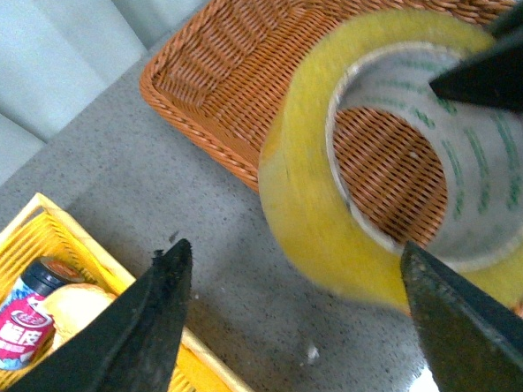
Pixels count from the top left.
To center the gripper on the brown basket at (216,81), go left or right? Compared with the jaws, the brown basket at (216,81) is off to the left.
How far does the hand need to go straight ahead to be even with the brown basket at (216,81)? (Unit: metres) The approach depth from the fingertips to the brown basket at (216,81) is about 0.301m.
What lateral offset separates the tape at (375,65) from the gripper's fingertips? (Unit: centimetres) Compared with the fingertips, the tape at (375,65) sits off to the side by 3.4cm right.
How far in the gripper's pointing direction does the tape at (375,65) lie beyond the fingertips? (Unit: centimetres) Depth-wise, along the approach, the tape at (375,65) lies in front of the fingers by 5.8cm.
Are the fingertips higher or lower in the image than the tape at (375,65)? In the image, the fingertips appear lower than the tape at (375,65).
